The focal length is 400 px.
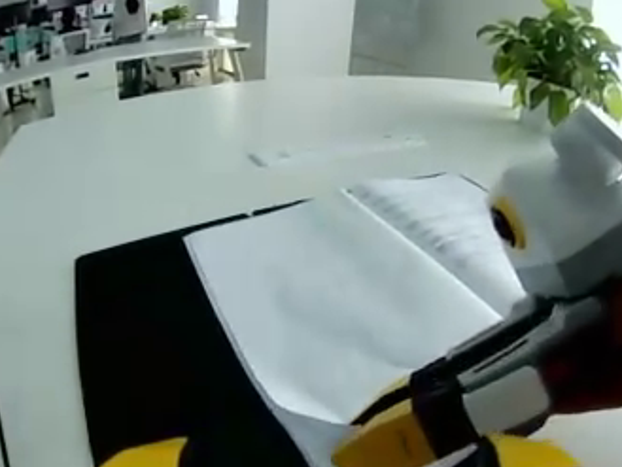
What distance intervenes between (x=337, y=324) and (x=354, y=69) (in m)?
3.853

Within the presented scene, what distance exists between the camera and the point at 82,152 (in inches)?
23.12

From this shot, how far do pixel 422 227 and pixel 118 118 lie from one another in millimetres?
687

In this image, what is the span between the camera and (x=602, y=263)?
0.128m

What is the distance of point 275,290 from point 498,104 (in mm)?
1049

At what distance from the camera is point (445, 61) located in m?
2.842

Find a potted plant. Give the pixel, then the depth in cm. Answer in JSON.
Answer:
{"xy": [552, 57], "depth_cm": 70.8}

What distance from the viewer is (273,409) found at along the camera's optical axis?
8.57 inches

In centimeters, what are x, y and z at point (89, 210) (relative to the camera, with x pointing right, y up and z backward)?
(-26.0, 3.0, -41.7)

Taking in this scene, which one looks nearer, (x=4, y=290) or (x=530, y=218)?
(x=530, y=218)

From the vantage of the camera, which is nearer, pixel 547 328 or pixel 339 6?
pixel 547 328

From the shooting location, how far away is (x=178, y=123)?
698 mm

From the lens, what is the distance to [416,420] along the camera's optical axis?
0.143 meters

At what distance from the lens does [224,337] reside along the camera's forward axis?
0.267 metres

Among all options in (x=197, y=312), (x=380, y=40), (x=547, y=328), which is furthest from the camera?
(x=380, y=40)

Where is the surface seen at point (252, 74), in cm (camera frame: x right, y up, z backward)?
(-46.2, 123.0, -289.4)

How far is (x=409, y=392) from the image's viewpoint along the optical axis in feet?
0.541

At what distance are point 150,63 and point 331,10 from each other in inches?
86.07
